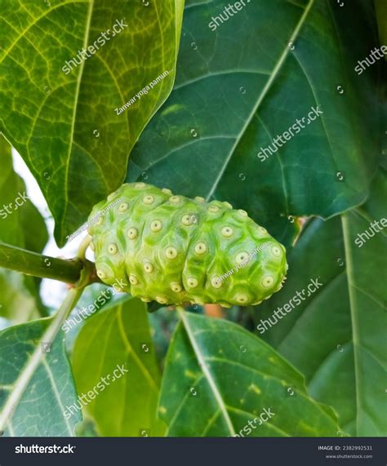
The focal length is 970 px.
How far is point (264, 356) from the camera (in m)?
0.471
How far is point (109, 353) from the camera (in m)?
0.561
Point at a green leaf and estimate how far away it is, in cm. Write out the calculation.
Position in the image: (233, 385)
Edges: (166, 359), (336, 428)
Span in the image = √((336 − 166)² + (428 − 359)²) = 183 px
Actual span ≈ 9.0 cm
Distance = focal length × actual span / span in the image = 970 × 9.0 / 183 = 47.7 cm
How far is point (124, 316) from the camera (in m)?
0.560
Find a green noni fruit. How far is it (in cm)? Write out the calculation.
Position in the image: (183, 248)
Edges: (88, 227), (284, 272)
Span in the image = √((284 − 88)² + (272 − 227)²) = 201 px
Actual span ≈ 8.0 cm
Distance = focal length × actual span / span in the image = 970 × 8.0 / 201 = 38.6 cm
